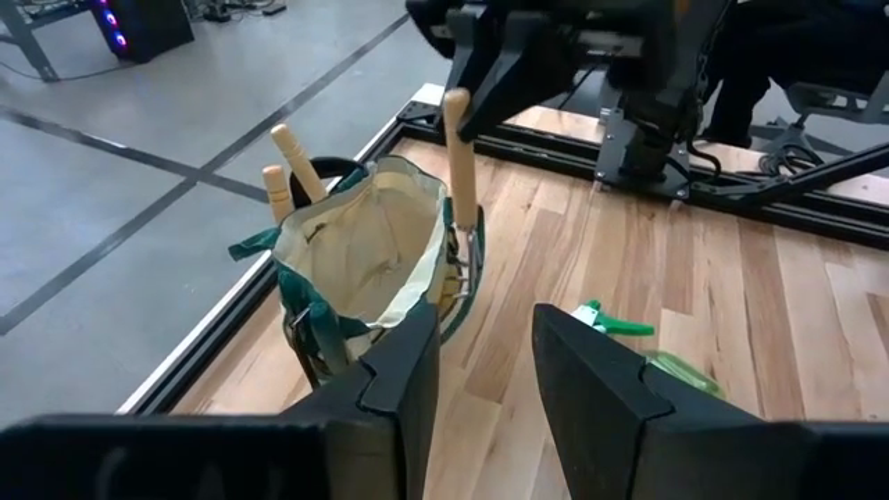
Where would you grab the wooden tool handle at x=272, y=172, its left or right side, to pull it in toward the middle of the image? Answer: right
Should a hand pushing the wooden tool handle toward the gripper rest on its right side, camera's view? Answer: no
